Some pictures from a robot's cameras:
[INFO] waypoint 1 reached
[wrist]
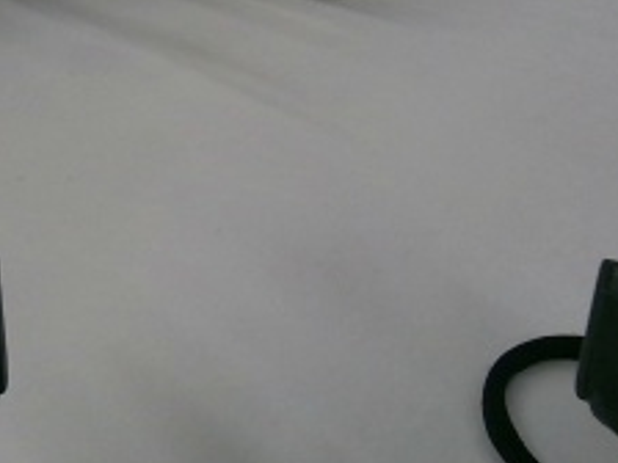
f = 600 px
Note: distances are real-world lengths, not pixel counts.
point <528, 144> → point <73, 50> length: 21 cm
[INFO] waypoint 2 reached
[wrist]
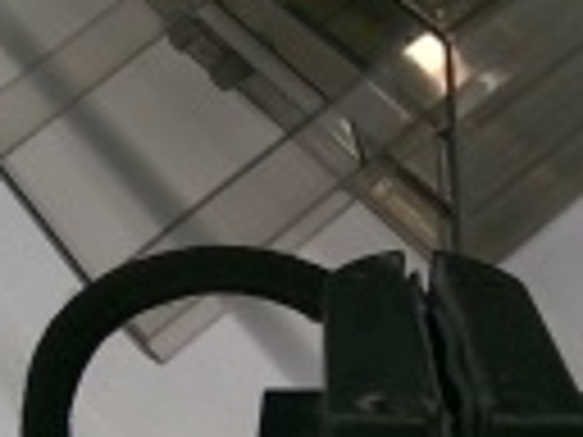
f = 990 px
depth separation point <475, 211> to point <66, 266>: 6 cm
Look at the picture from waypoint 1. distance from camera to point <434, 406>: 16 cm
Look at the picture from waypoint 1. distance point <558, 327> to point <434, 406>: 4 cm
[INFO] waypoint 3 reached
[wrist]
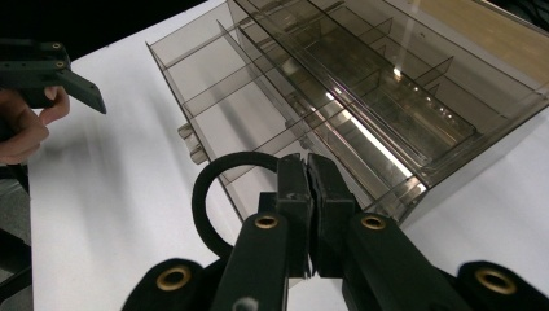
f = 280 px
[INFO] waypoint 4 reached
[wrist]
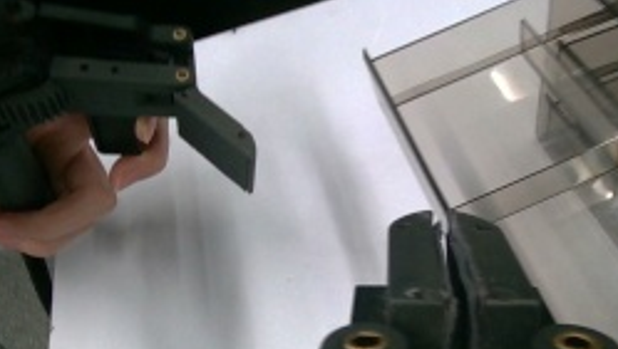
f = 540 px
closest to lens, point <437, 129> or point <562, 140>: Point <562, 140>
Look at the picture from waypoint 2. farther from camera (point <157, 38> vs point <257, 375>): Point <157, 38>
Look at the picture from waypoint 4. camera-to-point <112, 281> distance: 31 cm
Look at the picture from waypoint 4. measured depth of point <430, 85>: 23 cm
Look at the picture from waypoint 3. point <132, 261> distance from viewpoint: 25 cm
